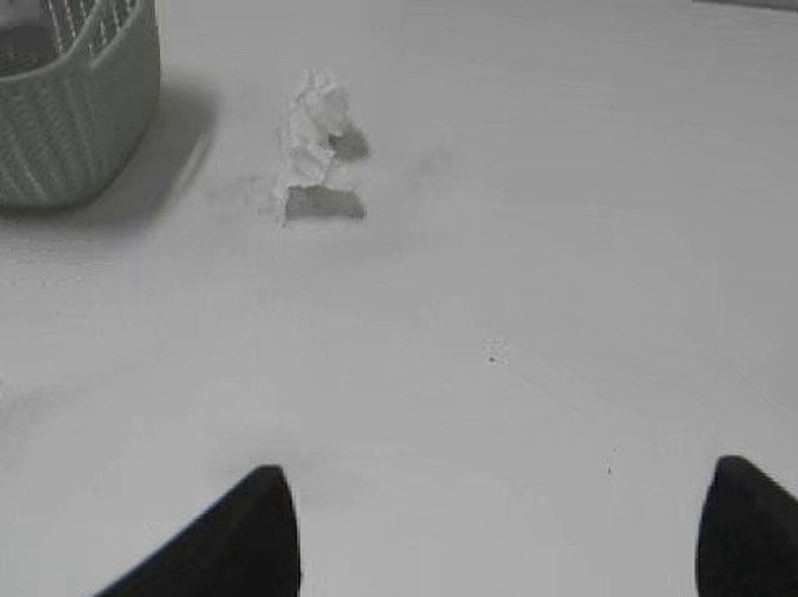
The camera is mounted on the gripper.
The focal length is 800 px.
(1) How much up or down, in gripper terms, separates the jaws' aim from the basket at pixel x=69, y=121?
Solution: Relative to where the jaws point in the wrist view, the basket is 17 mm up.
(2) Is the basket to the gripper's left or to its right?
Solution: The lateral correction needed for the basket is to the left.
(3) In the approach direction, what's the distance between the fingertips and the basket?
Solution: Only counting the approach direction, the basket is forward of the fingertip plane by 309 mm.
